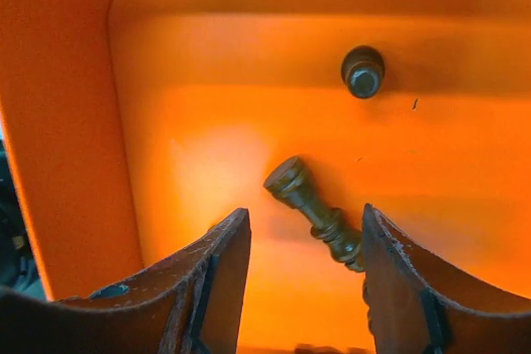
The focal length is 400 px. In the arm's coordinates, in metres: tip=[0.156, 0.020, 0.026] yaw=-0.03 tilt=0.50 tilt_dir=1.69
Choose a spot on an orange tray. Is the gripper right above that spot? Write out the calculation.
Orange tray: pixel (54, 102)
Spot straight below the gripper: (307, 211)
Gap right in the image ≈ -0.079 m
Gap up in the image ≈ 0.045 m
Image right, in the arm's axes = (cos(yaw), sin(yaw)) = (cos(-0.03), sin(-0.03)) = (1.000, -0.030)
Image up, in the arm's axes = (-sin(yaw), cos(yaw)) = (0.030, 1.000)
Move = gap right × image right + gap up × image up = -0.079 × (1.000, -0.030) + 0.045 × (0.030, 1.000) = (-0.078, 0.047) m
Goal = tip + move = (0.156, 0.020) + (-0.078, 0.047) = (0.078, 0.067) m
Length of the move = √((-0.078)² + 0.047²) = 0.091 m
Lined up (within 0.02 m)? 0.091 ≥ 0.02, so no
